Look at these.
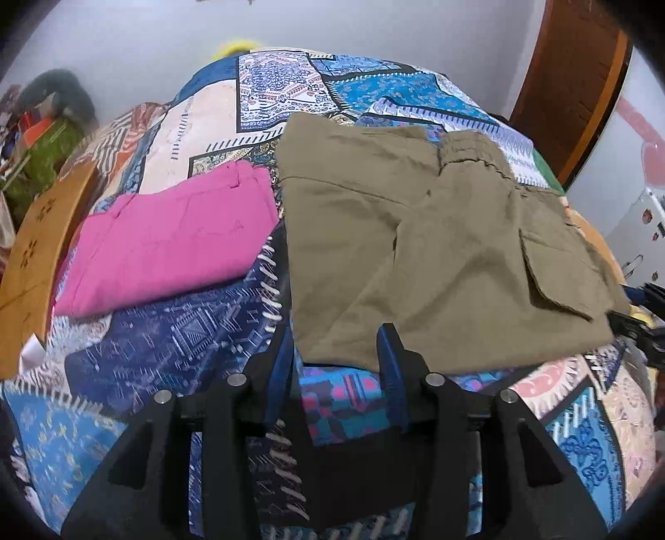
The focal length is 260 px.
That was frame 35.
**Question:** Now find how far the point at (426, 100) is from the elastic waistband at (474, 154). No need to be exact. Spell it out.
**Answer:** Two hundred twenty-eight millimetres.

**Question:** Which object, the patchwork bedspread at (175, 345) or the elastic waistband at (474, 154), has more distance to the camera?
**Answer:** The elastic waistband.

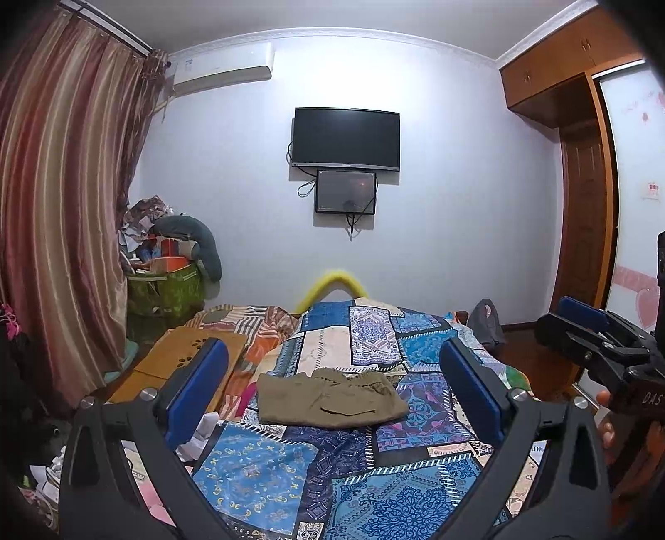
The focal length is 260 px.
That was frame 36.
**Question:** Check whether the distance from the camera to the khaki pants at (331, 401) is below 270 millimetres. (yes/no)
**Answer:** No.

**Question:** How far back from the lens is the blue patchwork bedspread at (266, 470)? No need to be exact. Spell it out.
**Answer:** Three hundred fourteen millimetres.

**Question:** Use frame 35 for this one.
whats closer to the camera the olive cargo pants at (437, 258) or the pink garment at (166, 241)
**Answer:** The olive cargo pants.

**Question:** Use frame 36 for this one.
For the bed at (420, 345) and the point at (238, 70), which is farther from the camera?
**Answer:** The point at (238, 70).

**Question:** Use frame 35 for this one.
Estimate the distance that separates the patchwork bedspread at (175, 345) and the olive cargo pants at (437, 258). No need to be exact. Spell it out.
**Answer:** One hundred sixty-three millimetres.

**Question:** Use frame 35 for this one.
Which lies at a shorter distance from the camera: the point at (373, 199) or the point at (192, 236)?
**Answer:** The point at (373, 199).

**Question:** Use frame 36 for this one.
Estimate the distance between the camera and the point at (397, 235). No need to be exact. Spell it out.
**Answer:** One thousand seven hundred seventy-five millimetres.

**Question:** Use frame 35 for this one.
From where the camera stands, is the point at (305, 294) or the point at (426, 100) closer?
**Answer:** The point at (305, 294).

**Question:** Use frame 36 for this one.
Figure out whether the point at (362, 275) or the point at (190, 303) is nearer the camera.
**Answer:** The point at (190, 303).

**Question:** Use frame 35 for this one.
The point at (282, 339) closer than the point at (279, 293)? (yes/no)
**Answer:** Yes.

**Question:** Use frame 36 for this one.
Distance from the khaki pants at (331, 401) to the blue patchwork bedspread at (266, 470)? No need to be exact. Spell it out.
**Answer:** Two hundred twenty-three millimetres.

